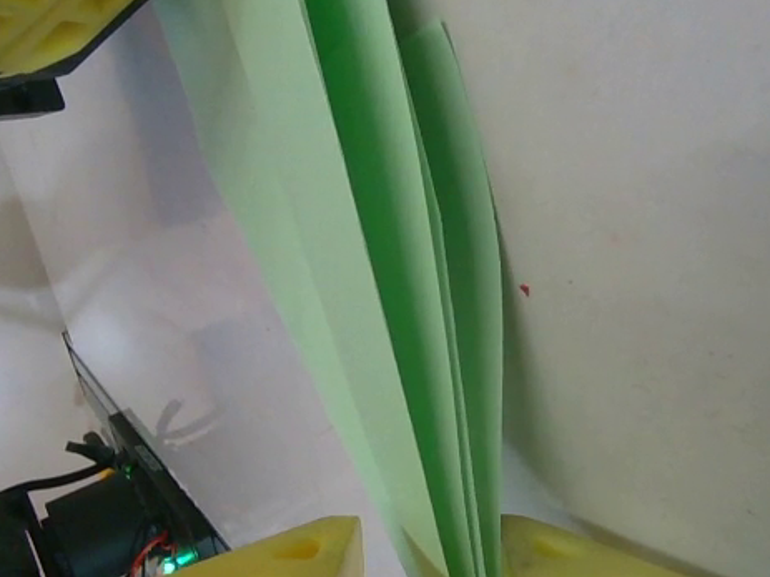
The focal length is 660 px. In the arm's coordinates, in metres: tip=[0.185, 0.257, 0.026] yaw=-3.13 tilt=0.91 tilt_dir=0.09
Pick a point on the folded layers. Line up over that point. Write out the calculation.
Folded layers: pixel (389, 215)
Spot straight below the gripper: (426, 547)
Gap right in the image ≈ -0.014 m
Gap up in the image ≈ 0.046 m
Image right, in the arm's axes = (cos(yaw), sin(yaw)) = (cos(-3.13), sin(-3.13)) = (-1.000, -0.012)
Image up, in the arm's axes = (-sin(yaw), cos(yaw)) = (0.012, -1.000)
Move = gap right · image right + gap up · image up = -0.014 · (-1.000, -0.012) + 0.046 · (0.012, -1.000) = (0.015, -0.046) m
Goal = tip + move = (0.185, 0.257) + (0.015, -0.046) = (0.200, 0.211) m
Distance to move = √(0.015² + (-0.046)²) = 0.048 m
Lined up before the move (within 0.02 m)? 0.048 ≥ 0.02, so no
